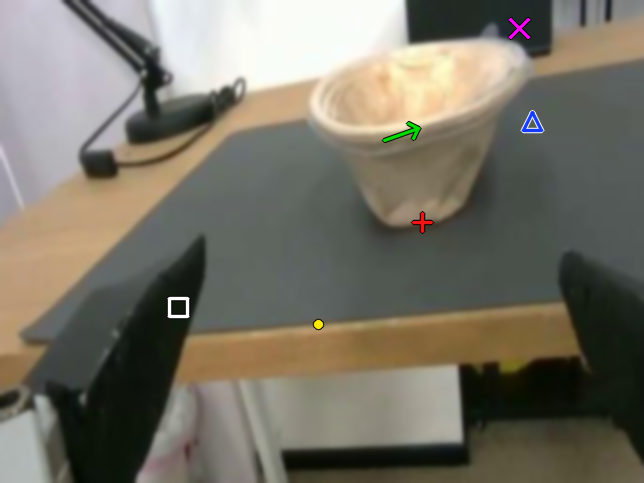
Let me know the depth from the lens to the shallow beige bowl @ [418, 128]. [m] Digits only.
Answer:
0.241
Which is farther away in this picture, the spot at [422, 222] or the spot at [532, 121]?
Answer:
spot at [532, 121]
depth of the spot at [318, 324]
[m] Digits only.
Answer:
0.259
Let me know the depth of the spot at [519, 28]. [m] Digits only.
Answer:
0.618
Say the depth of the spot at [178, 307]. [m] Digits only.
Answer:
0.112
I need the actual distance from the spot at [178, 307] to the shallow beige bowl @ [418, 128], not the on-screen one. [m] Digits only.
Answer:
0.165
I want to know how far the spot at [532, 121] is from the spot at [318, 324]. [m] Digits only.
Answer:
0.283
